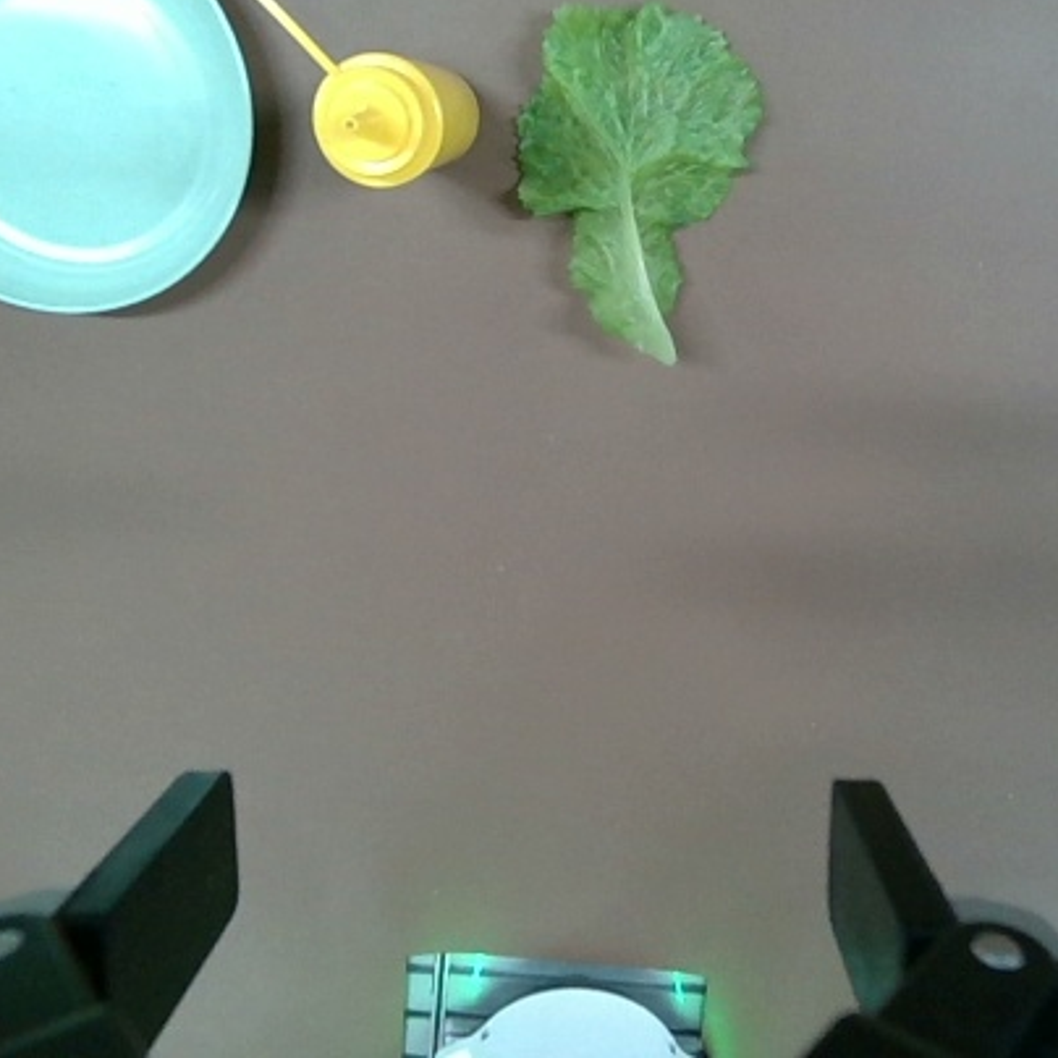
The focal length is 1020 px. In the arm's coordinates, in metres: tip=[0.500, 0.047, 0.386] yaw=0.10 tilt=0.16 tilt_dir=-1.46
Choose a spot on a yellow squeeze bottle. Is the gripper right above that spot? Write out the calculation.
Yellow squeeze bottle: at (396, 116)
Where the gripper would land: (579, 348)
Gap right in the image ≈ -0.061 m
Gap up in the image ≈ 0.115 m
Image right, in the arm's axes = (cos(yaw), sin(yaw)) = (cos(0.10), sin(0.10)) = (0.995, 0.100)
Image up, in the arm's axes = (-sin(yaw), cos(yaw)) = (-0.100, 0.995)
Move = gap right * image right + gap up * image up = -0.061 * (0.995, 0.100) + 0.115 * (-0.100, 0.995) = (-0.072, 0.108) m
Target = tip + move = (0.500, 0.047) + (-0.072, 0.108) = (0.428, 0.155) m
Distance to move = sqrt((-0.072)^2 + 0.108^2) = 0.130 m
Lined up (within 0.02 m)? 0.130 >= 0.02, so no
